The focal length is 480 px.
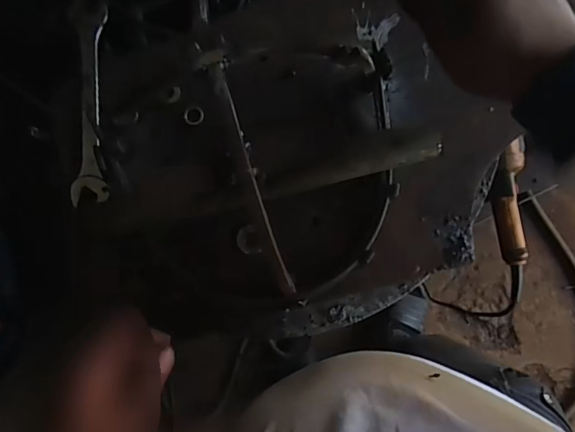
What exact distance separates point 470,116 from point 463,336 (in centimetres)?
89.9

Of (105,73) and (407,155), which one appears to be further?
(105,73)

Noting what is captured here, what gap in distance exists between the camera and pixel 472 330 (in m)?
1.187

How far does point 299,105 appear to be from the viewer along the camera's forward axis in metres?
0.447

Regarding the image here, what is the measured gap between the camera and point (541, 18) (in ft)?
0.900

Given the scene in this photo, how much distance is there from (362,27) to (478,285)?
0.925 metres

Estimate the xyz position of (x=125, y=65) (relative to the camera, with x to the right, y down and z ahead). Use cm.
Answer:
(-16.2, -15.0, 46.6)

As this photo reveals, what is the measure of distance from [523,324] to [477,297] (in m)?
0.124

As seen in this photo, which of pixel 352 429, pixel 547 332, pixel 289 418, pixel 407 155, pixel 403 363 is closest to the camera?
pixel 352 429

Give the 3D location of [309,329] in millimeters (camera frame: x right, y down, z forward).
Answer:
(19, 101, 427)

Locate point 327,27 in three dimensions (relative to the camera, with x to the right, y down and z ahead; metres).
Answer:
(0.038, -0.178, 0.452)

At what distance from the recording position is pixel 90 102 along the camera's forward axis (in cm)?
45.0

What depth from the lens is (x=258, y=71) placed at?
0.445 metres

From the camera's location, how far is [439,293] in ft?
3.917

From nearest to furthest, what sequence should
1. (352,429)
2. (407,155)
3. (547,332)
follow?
(352,429) < (407,155) < (547,332)

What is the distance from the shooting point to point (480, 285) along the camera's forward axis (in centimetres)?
120.5

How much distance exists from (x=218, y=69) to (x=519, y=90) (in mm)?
190

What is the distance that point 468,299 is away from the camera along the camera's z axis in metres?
1.201

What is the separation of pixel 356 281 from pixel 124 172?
23.2cm

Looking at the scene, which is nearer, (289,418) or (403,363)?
(289,418)

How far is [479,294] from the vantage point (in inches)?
47.23

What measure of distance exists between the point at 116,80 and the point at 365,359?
1.134 ft

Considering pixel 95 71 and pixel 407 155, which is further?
pixel 95 71
